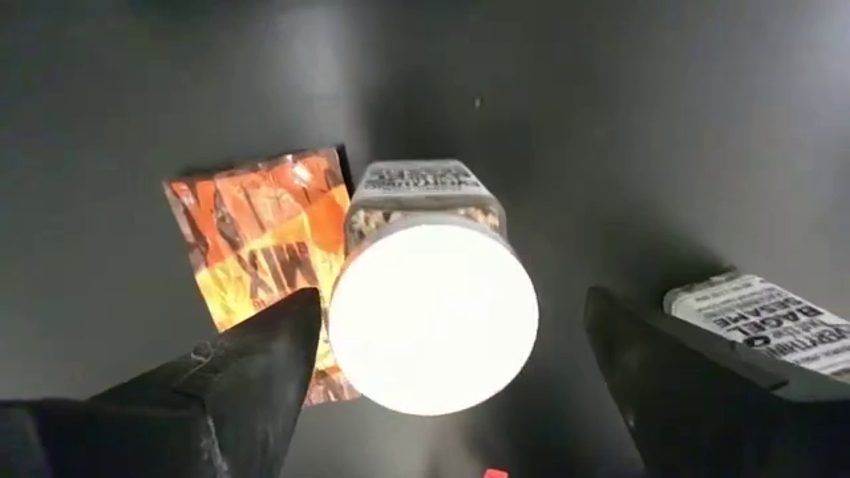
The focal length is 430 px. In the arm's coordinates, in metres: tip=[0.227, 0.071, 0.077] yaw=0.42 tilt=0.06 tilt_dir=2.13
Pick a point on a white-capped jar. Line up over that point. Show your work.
White-capped jar: at (432, 312)
Where the gripper would land: (465, 310)
Error right in the picture ≈ -0.009 m
Error up in the picture ≈ 0.009 m
Picture right, in the arm's axes = (cos(yaw), sin(yaw)) = (cos(0.42), sin(0.42)) = (0.913, 0.408)
Picture up, in the arm's axes = (-sin(yaw), cos(yaw)) = (-0.408, 0.913)
Move = error right × picture right + error up × picture up = -0.009 × (0.913, 0.408) + 0.009 × (-0.408, 0.913) = (-0.012, 0.005) m
New position = tip + move = (0.227, 0.071) + (-0.012, 0.005) = (0.215, 0.076) m
Distance to move = √((-0.012)² + 0.005²) = 0.013 m
Lined up already (within 0.02 m)? 0.013 < 0.02, so yes
